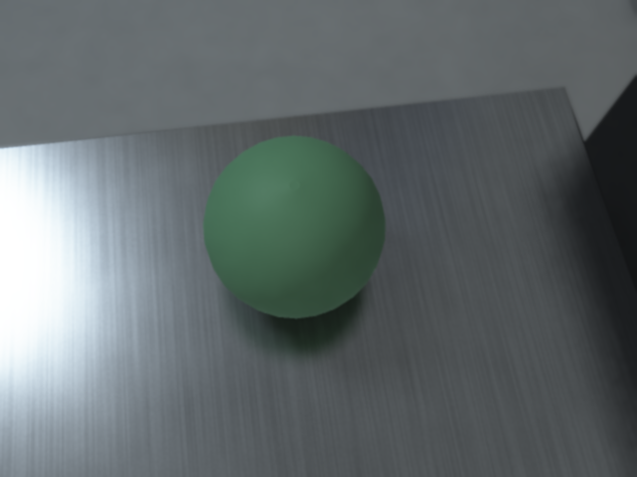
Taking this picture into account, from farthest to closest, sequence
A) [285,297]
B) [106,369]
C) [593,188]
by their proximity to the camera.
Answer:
[593,188], [106,369], [285,297]

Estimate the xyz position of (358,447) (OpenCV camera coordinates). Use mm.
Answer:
(13, 66, 206)

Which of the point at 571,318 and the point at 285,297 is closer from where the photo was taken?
the point at 285,297

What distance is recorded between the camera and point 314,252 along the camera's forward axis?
0.178 metres

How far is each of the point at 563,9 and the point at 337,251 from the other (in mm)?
1481

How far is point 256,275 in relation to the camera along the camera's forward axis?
0.596ft

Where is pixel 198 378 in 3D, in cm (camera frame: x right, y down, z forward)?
(-3.9, 4.6, 21.3)

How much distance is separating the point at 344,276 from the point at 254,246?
27 millimetres

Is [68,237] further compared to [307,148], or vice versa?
[68,237]

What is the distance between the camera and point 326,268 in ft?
0.592

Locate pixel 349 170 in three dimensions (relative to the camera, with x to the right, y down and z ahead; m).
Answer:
(0.009, -0.020, 0.188)

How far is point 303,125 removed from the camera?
253 millimetres

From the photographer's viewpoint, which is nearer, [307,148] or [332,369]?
[307,148]

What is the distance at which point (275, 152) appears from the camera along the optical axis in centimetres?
18.6

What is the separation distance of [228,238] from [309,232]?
0.078 feet

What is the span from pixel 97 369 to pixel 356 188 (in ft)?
0.345

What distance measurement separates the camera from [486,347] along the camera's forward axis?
0.722 feet

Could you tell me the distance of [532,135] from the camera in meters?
0.254

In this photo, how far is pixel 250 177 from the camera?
0.598ft

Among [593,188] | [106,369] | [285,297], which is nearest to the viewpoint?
[285,297]

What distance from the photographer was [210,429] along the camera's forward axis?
207mm

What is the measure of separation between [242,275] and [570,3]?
59.41 inches

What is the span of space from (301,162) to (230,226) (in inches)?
1.05
